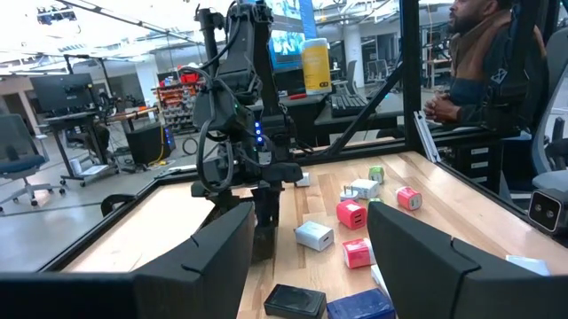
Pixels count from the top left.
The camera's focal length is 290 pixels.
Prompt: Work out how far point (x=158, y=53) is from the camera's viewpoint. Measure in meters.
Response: About 4.41 m

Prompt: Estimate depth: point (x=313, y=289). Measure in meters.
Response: About 0.35 m

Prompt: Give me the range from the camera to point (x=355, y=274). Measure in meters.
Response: About 0.36 m

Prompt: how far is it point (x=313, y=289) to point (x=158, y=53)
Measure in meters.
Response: About 4.89 m

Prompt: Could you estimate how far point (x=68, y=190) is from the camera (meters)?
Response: About 3.26 m

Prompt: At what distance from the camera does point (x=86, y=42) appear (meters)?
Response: About 4.14 m

